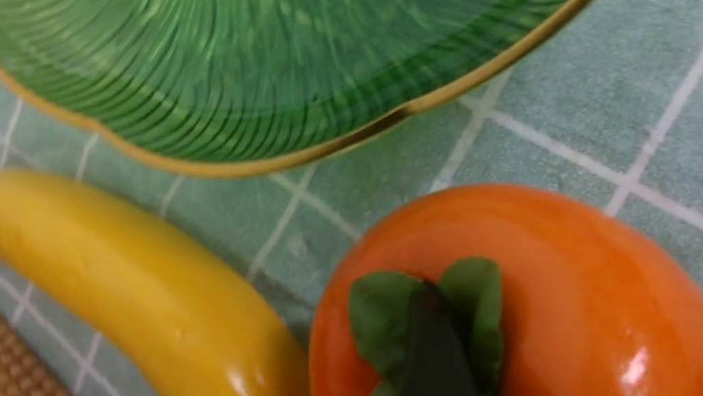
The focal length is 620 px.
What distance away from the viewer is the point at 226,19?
0.20 m

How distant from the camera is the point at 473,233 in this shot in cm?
11.3

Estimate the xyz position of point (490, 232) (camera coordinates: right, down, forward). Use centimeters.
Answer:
(2.5, 0.6, 11.1)

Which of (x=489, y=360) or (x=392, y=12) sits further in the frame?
(x=392, y=12)

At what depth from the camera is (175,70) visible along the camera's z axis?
0.620ft

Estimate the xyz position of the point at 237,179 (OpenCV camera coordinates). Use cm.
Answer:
(-3.6, -0.6, 19.5)

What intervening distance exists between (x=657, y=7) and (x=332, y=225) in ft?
0.33

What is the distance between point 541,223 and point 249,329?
90 mm

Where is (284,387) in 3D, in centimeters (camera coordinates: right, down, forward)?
(-1.7, 4.9, 16.1)

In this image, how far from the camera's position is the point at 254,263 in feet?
0.63

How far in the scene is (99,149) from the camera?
8.58 inches

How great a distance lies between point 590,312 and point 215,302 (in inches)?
4.17

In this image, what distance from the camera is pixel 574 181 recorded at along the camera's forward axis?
0.16 metres

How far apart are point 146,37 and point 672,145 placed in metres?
0.15

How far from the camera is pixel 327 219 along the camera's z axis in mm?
183

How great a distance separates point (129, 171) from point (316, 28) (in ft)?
0.27

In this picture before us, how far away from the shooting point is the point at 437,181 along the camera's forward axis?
17.2cm

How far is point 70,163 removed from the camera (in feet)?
0.73

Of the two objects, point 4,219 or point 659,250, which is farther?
point 4,219

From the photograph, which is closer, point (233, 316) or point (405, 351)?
point (405, 351)

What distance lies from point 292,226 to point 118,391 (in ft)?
0.27
